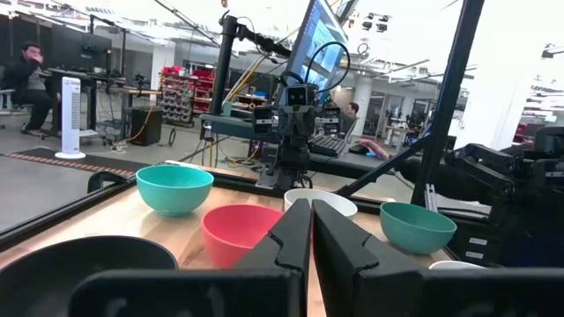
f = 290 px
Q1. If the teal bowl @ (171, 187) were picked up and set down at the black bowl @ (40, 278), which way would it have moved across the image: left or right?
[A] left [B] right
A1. [A] left

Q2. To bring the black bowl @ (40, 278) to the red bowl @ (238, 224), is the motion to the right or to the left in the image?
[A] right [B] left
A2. [A] right

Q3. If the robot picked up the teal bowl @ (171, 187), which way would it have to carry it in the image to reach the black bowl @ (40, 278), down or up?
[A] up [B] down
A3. [B] down

